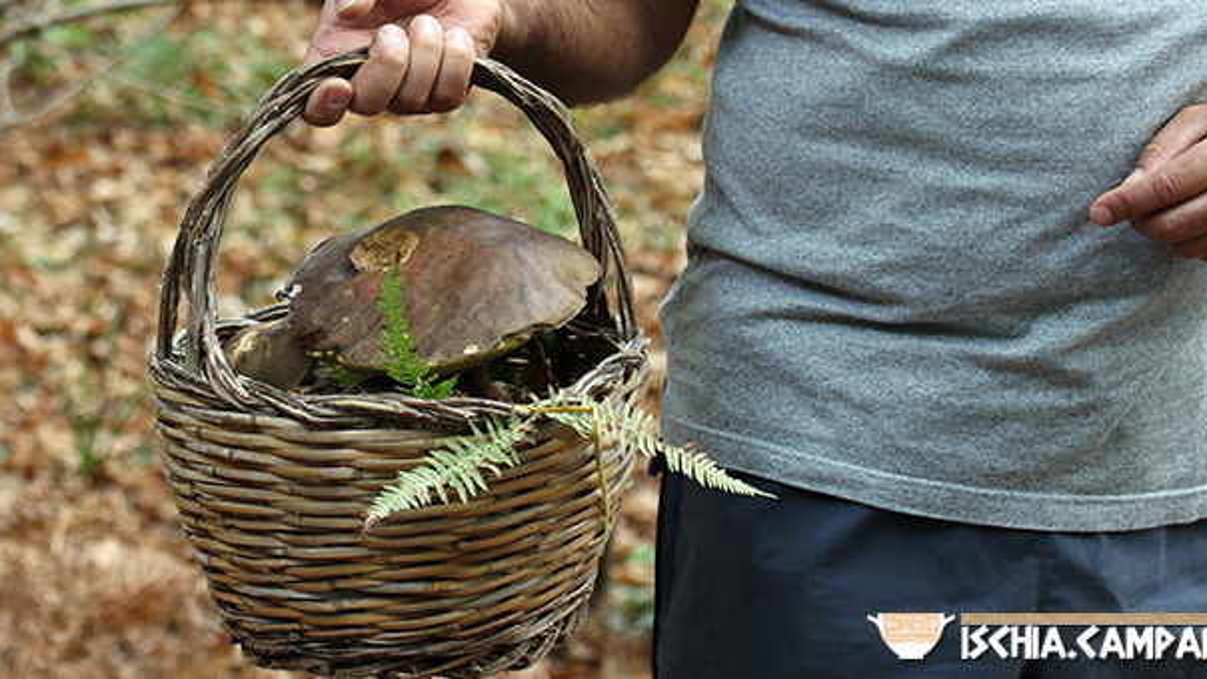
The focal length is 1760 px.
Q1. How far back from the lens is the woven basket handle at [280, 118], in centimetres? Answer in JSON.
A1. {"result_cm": 94.7}

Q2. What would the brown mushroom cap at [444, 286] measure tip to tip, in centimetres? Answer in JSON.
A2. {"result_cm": 16.6}

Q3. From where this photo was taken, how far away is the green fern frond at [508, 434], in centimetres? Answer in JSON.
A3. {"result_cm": 85.8}

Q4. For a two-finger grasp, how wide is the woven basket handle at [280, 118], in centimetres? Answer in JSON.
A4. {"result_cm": 23.5}

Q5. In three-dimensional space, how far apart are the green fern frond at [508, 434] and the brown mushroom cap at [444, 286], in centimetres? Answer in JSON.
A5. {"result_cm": 11.7}

